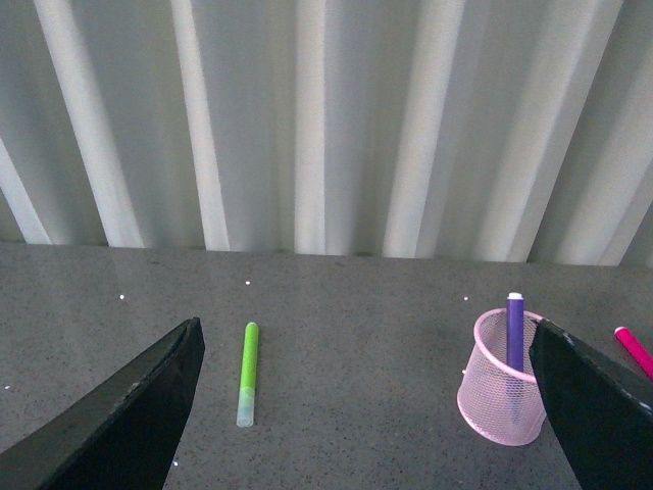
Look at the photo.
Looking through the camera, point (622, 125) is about 0.562 meters away.
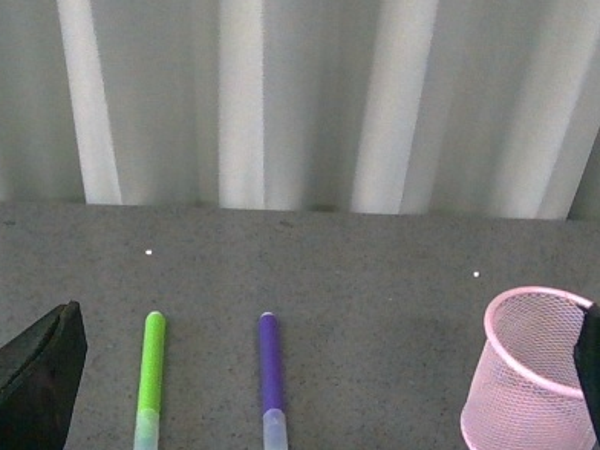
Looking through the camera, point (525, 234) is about 0.660 meters away.
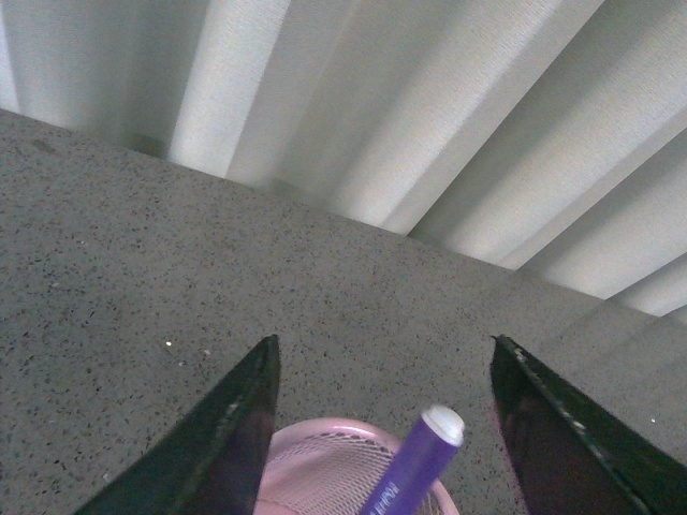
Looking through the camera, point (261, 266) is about 0.314 meters away.
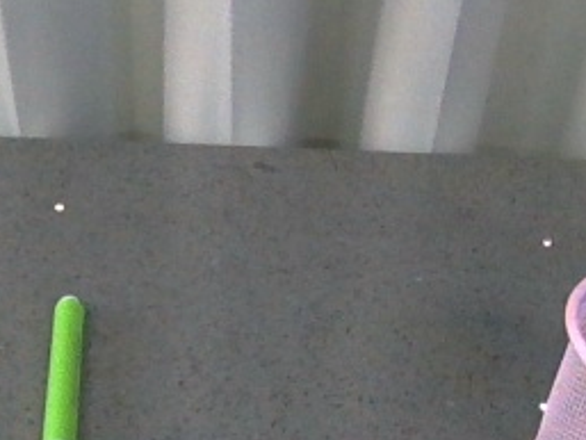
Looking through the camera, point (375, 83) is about 0.654 meters away.
